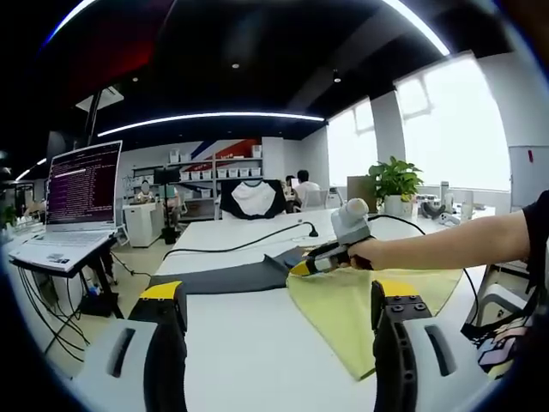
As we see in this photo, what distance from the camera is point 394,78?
81.25 inches

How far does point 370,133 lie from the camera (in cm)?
305.3

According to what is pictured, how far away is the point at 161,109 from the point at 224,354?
14.267 ft

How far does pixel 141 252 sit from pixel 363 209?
129.78 inches

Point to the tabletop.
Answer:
(249, 360)

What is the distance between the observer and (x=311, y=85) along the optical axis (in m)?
2.77

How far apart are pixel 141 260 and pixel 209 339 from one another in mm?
2761

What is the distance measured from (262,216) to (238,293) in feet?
2.74

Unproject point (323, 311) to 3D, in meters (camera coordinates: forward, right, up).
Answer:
(0.250, 0.070, -0.174)

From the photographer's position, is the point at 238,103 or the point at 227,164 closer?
the point at 238,103

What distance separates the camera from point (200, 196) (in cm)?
491.6

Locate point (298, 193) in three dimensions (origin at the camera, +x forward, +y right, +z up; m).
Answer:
(3.185, 0.318, 0.180)

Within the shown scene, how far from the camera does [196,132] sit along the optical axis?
182.81 inches

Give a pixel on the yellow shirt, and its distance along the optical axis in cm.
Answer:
(352, 309), 24.1 cm

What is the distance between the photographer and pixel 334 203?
3435 millimetres

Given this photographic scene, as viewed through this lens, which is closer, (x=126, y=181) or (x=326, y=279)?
(x=326, y=279)

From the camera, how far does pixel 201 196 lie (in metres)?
4.92

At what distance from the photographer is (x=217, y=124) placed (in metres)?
4.36
